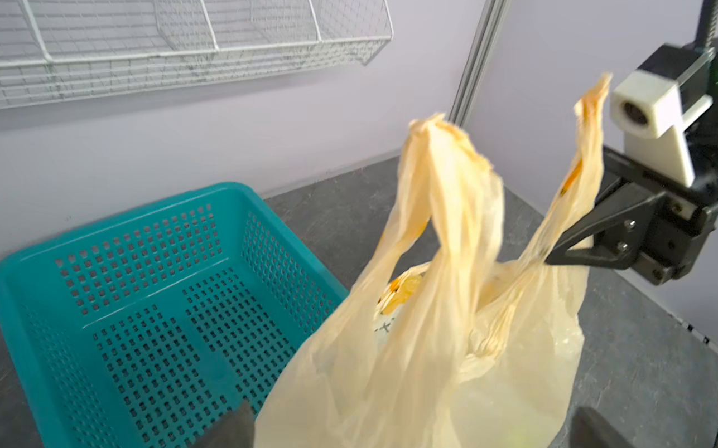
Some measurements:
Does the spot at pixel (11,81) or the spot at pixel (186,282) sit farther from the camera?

The spot at pixel (186,282) is further.

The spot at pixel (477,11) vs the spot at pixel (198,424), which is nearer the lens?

The spot at pixel (198,424), it seems.

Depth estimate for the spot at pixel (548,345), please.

Its depth is about 307 millimeters.

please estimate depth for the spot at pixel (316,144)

Maybe 730 millimeters.

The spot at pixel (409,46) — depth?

Estimated at 729 millimeters.

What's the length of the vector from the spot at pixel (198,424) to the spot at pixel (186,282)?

Somewhere around 183 millimeters.

